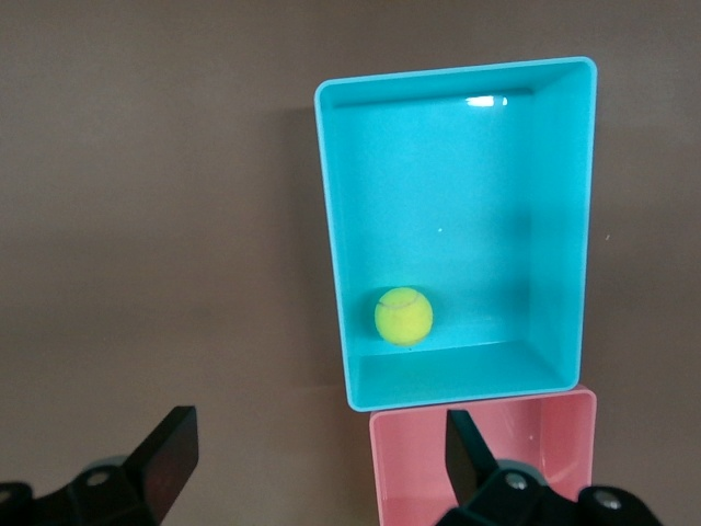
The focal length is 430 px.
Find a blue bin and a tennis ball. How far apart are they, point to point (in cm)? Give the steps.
Blue bin: at (460, 197), depth ~ 48.7 cm
Tennis ball: at (403, 316), depth ~ 46.2 cm
Gap in the image plane ~ 14.9 cm
Depth gap = 48.7 - 46.2 = 2.5 cm
Straight-line distance = sqrt(gap in the image plane**2 + depth gap**2) = sqrt(14.9**2 + 2.5**2) = 15.1 cm
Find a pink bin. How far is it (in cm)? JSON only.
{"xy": [416, 471], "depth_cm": 57.0}
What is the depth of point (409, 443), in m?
0.56
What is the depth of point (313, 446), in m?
0.56
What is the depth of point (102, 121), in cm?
45.7
